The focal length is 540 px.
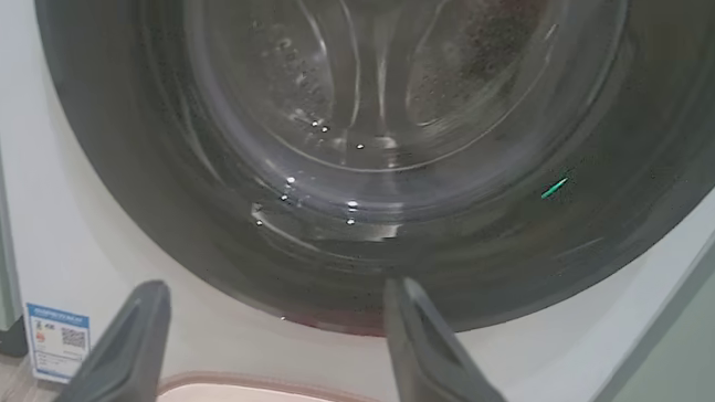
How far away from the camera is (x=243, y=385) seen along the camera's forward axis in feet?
1.713

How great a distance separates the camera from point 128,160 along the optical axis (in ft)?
1.387

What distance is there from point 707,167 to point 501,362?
0.262 meters

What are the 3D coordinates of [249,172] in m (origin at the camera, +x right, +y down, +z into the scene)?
(-0.094, -0.025, 0.467)

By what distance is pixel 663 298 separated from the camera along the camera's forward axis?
1.710 feet

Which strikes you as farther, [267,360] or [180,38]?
[267,360]

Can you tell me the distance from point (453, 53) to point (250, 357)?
1.179 ft

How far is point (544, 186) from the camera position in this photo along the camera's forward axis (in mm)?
442

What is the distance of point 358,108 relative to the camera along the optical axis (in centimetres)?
48.0

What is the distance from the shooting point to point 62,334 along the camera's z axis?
1.835 feet

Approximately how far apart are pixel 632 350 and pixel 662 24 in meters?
0.349

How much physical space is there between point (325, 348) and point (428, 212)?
182 mm

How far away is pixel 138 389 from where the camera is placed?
79 mm

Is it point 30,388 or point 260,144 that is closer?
point 260,144

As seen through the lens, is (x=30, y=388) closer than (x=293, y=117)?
No

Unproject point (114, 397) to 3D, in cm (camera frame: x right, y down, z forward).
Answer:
(-3.5, 2.8, 7.3)

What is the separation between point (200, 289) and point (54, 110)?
0.209 metres

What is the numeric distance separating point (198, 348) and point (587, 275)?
385 mm

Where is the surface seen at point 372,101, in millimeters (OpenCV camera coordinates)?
(12, -84, 477)

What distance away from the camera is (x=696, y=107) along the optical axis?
0.401 m

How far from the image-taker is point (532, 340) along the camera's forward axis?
1.798 feet
